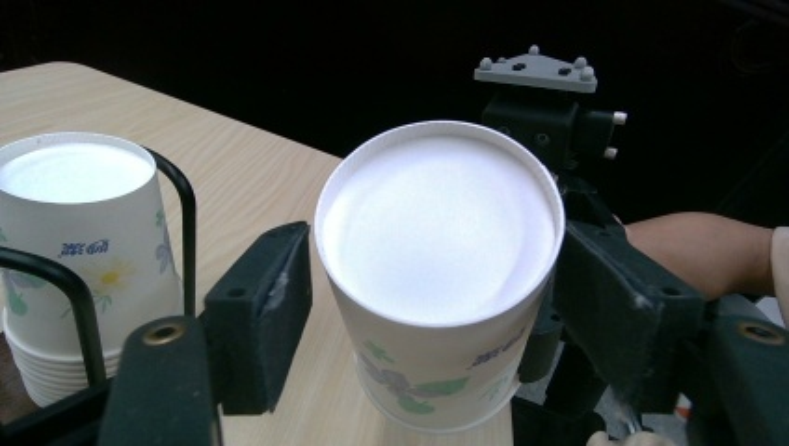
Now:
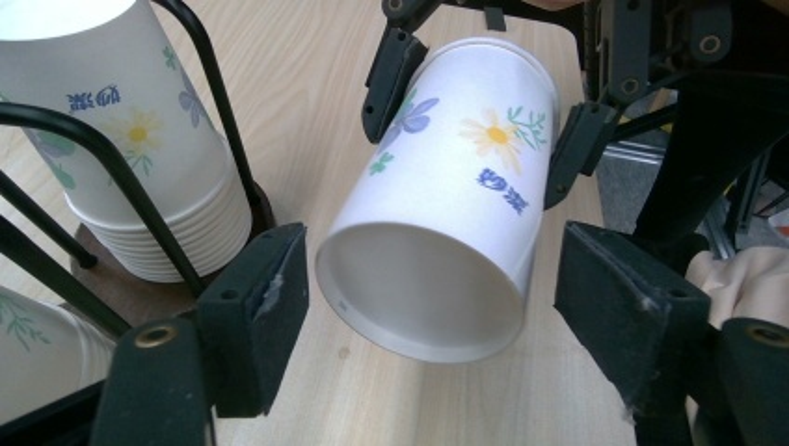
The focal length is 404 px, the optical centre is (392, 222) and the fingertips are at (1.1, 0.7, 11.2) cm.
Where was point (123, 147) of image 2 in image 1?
[93, 287]
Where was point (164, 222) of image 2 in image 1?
[102, 355]
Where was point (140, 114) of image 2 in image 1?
[119, 262]
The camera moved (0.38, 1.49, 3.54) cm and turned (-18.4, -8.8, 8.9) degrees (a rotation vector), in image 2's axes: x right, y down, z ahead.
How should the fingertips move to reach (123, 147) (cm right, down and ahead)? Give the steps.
Match in image 1: (93, 287)
Lens distortion: small
Corrected for the turn = (93, 287) rotated by (18.4, 8.8, -8.9) degrees = (186, 193)
Parallax in x = 186 − 123 = 63 px
Pixels from centre = 186 − 392 = -206 px
Depth = (focal length × move right − pixels from centre × move ahead) ÷ parallax = (404 × 0.38 − (-206) × 3.54) ÷ 63 = (153.52 − (-729.24)) ÷ 63 = 882.76 ÷ 63 = 14.0 cm
Right of the camera = (x − centre x) × depth ÷ focal length = (123 − 392) × 14.0 ÷ 404 = -9.3 cm
Down from the camera = (y − centre y) × depth ÷ focal length = (147 − 222) × 14.0 ÷ 404 = -2.6 cm
Offset = (right, down, depth) − fingertips = (-9.3, -2.6, 14.0) − (1.1, 0.7, 11.2) = (-10.4, -3.3, 2.8) cm
Between the fingers? no
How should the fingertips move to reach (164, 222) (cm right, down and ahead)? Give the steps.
Match in image 1: (102, 355)
Lens distortion: small
Corrected for the turn = (102, 355) rotated by (18.4, 8.8, -8.9) degrees = (212, 248)
Parallax in x = 212 − 164 = 48 px
Pixels from centre = 212 − 392 = -180 px
Depth = (focal length × move right − pixels from centre × move ahead) ÷ parallax = (404 × 0.38 − (-180) × 3.54) ÷ 48 = (153.52 − (-637.2)) ÷ 48 = 790.72 ÷ 48 = 16.5 cm
Right of the camera = (x − centre x) × depth ÷ focal length = (164 − 392) × 16.5 ÷ 404 = -9.3 cm
Down from the camera = (y − centre y) × depth ÷ focal length = (222 − 222) × 16.5 ÷ 404 = 0.0 cm
Offset = (right, down, depth) − fingertips = (-9.3, 0.0, 16.5) − (1.1, 0.7, 11.2) = (-10.4, -0.7, 5.3) cm
Between the fingers? no
